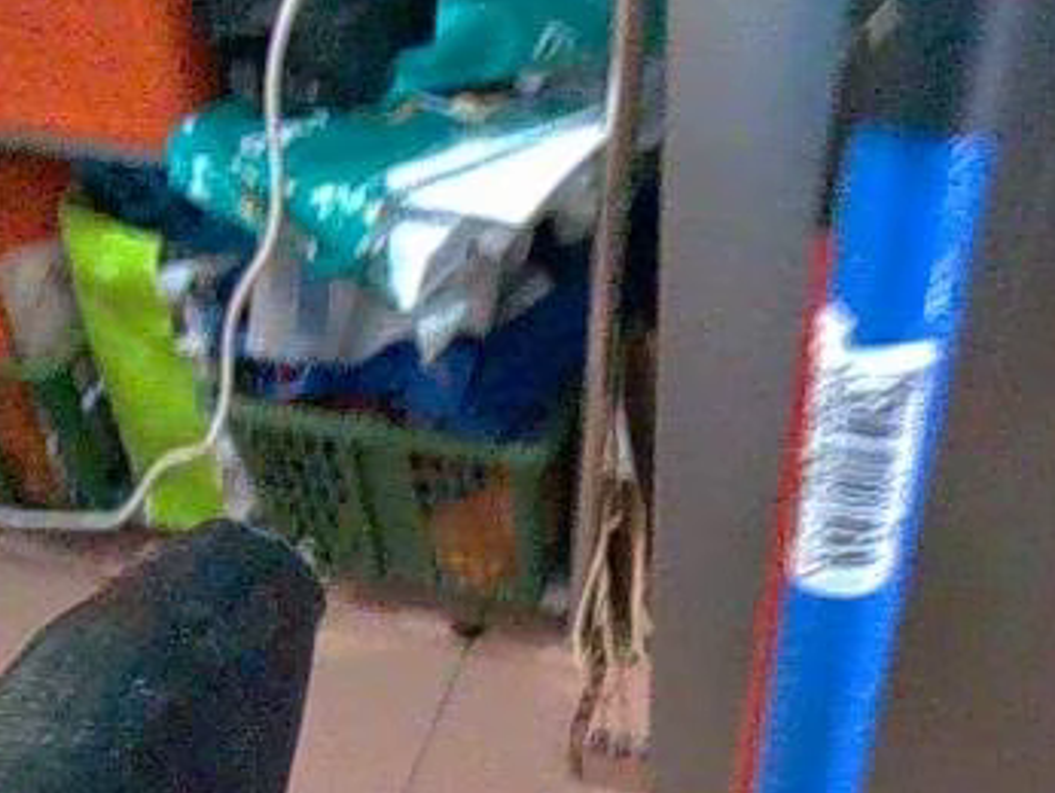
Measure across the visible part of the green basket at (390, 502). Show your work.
True size ≈ 26.6 cm
Endpoints: (261, 499), (565, 508)
Size in pixels = √((565 − 261)² + (508 − 499)²) = 304 px
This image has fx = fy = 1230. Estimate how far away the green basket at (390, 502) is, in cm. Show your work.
Distance = focal length × true size / size in pixels = 1230 × 26.6 / 304 = 107.6 cm
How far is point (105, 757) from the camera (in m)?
0.067
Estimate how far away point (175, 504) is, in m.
1.092
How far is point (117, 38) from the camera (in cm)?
78.5
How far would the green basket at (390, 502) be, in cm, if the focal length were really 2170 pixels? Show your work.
Distance = focal length × true size / size in pixels = 2170 × 26.6 / 304 = 189.9 cm
